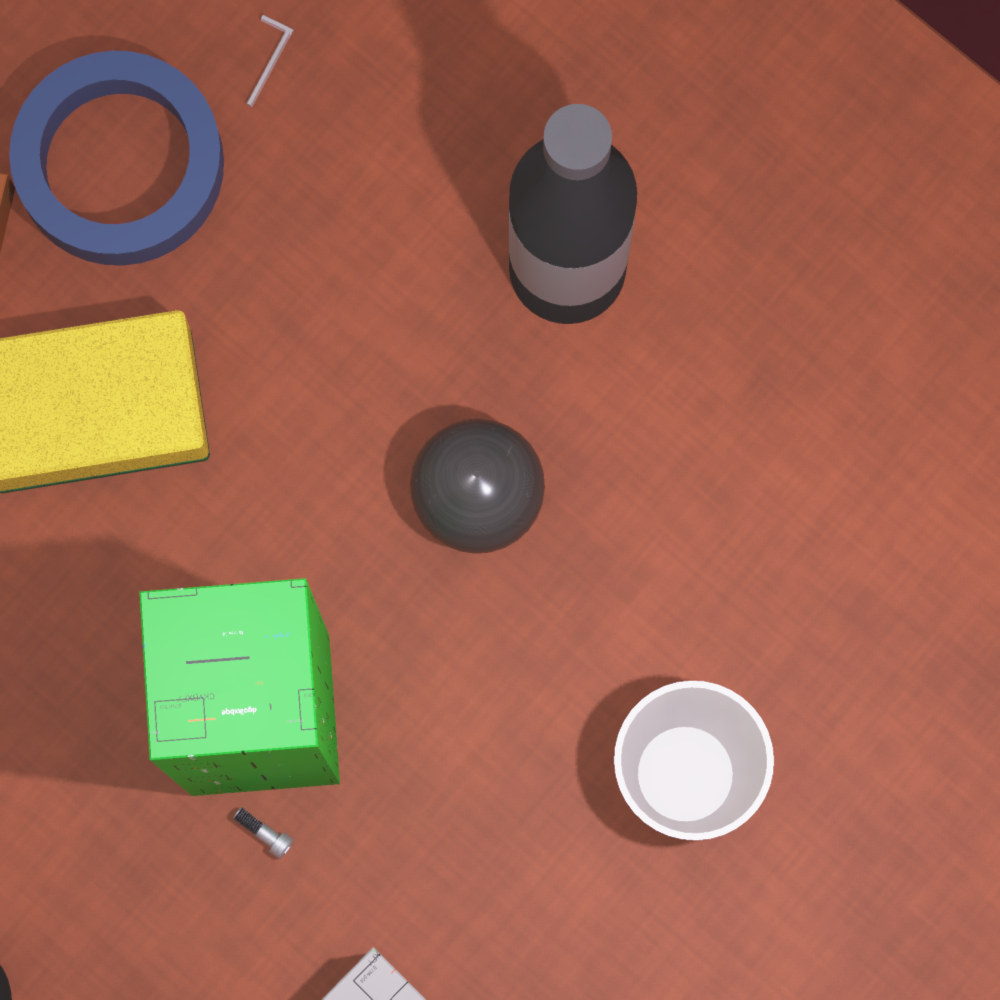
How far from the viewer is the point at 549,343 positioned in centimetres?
161.0

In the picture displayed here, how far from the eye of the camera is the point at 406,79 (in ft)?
5.362

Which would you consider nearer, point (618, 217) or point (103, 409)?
point (618, 217)

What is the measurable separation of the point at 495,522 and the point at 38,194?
291 mm

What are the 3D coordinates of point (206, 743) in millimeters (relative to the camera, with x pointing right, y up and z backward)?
(-128, -106, -1382)

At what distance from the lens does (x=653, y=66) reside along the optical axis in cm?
163.6

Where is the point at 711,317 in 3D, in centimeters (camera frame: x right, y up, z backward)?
(10.8, 9.3, -161.2)

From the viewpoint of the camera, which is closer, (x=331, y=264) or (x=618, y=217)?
(x=618, y=217)

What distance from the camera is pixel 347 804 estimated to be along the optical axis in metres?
1.569

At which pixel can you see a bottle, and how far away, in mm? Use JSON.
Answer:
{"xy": [571, 218], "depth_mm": 1449}

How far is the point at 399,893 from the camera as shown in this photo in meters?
1.561

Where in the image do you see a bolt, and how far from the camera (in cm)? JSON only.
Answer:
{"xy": [265, 833], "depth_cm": 155.7}

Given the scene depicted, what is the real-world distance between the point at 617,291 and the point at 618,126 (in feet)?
0.303

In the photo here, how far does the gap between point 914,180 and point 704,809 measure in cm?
34.1

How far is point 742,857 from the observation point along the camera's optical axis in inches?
61.58

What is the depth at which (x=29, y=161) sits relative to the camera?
5.257 feet

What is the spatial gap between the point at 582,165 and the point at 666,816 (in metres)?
0.354

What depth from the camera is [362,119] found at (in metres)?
1.631

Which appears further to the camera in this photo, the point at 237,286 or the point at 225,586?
the point at 237,286
